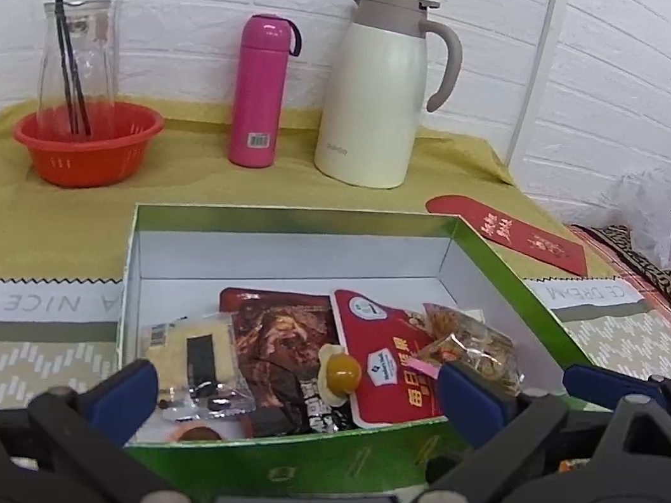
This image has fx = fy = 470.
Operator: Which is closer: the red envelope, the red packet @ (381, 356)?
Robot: The red packet.
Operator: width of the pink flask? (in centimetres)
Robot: 6.3 cm.
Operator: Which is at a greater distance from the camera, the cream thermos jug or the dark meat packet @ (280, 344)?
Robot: The cream thermos jug.
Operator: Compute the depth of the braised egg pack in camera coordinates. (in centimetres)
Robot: 26.0 cm.
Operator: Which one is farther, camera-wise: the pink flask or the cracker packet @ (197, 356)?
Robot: The pink flask.
